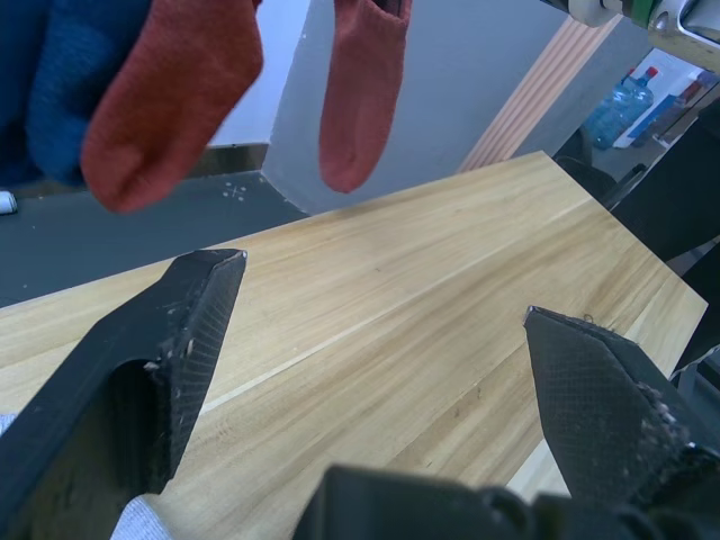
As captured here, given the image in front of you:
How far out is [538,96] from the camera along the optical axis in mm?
605

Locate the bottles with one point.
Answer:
[626, 102]

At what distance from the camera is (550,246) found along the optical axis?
17.22 inches

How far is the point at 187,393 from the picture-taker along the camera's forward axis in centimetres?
7.0

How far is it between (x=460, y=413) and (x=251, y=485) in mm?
139

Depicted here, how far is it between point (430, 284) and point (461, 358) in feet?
0.228

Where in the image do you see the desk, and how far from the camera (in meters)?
(450, 294), 0.362 meters

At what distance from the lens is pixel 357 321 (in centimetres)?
32.1

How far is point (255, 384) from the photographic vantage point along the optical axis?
0.268 metres

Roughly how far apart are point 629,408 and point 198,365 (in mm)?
69

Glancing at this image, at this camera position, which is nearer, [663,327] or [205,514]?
[205,514]

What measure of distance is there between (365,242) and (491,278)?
0.114 m

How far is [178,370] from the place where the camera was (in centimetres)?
6.4

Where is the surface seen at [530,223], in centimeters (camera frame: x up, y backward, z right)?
(4.7, -45.7, 17.5)

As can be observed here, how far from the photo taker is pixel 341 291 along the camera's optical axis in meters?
0.335

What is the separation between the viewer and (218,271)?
0.268ft

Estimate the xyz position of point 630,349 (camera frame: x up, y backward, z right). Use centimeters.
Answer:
(-1.4, -7.7, 4.7)

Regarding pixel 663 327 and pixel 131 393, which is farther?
pixel 663 327

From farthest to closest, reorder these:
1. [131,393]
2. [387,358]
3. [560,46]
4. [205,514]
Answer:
[560,46], [387,358], [205,514], [131,393]
